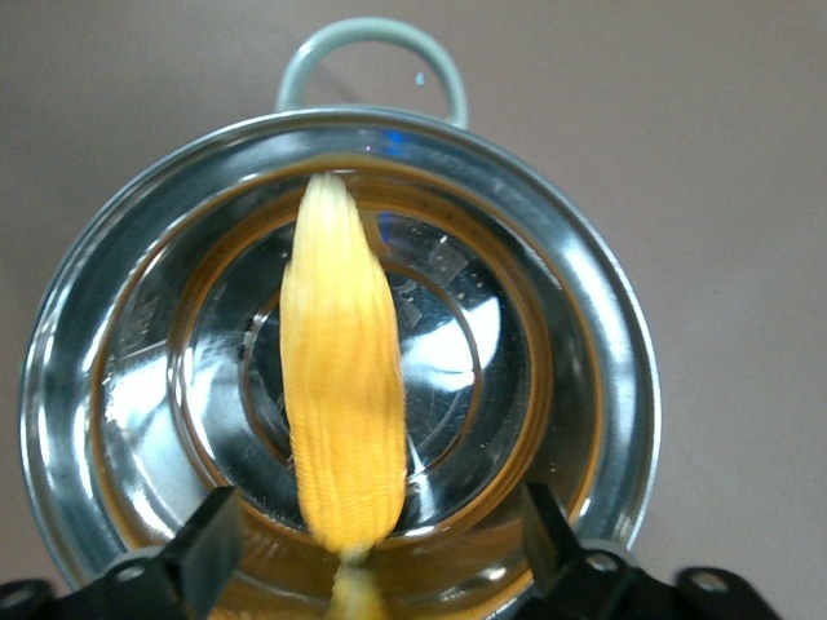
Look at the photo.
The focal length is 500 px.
How far should the jaws open to grab the corn? Report lengths in inches.
1.9 inches

How big is the corn along its longest side? Report lengths in inches.
6.5 inches

